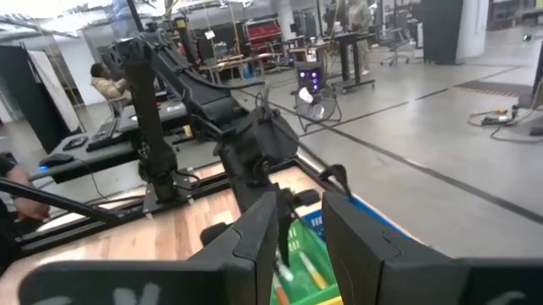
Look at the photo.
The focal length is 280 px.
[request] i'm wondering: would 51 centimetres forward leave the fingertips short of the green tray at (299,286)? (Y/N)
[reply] N
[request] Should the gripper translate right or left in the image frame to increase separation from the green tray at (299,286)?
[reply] left
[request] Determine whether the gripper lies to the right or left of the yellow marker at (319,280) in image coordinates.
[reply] left
